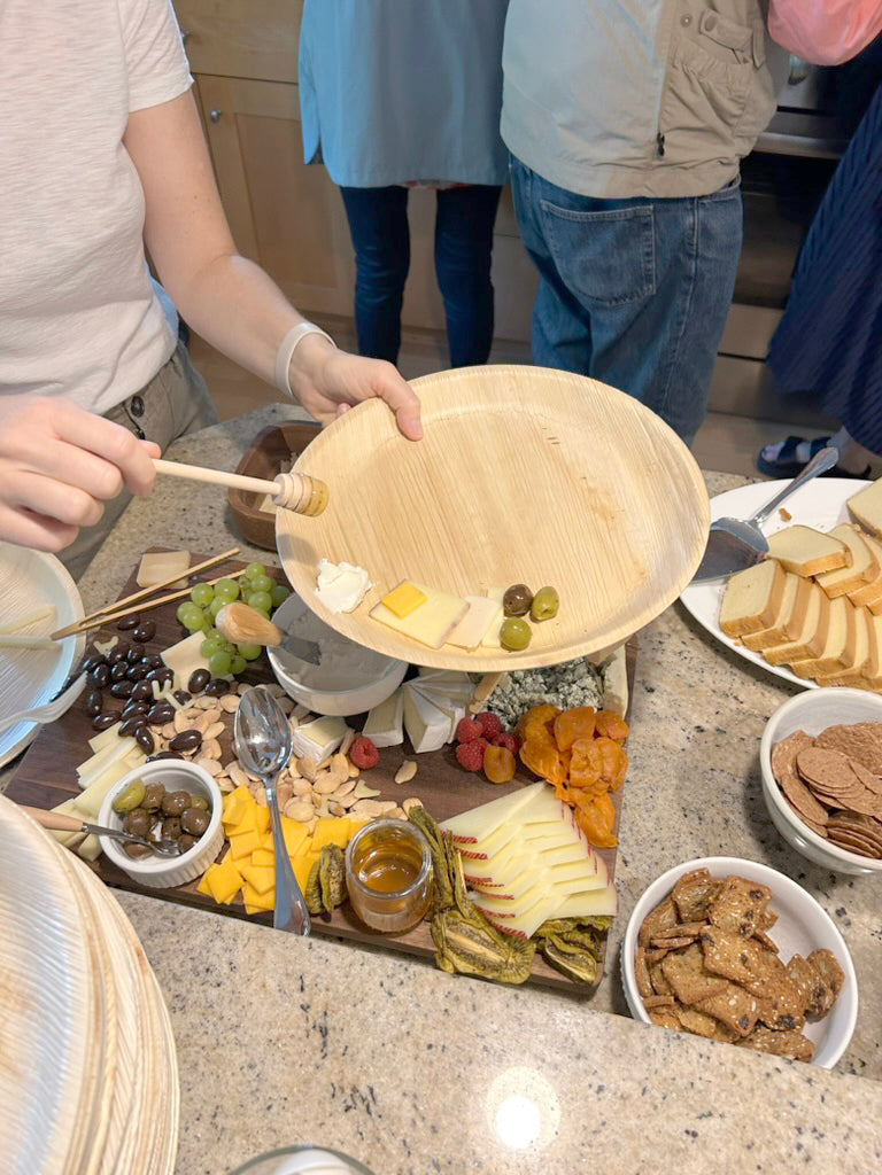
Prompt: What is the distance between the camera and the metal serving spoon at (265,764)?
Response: 30.8 in

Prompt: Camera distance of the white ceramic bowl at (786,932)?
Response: 28.1 in

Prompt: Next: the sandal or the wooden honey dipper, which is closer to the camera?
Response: the wooden honey dipper

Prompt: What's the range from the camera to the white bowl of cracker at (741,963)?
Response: 26.6 in

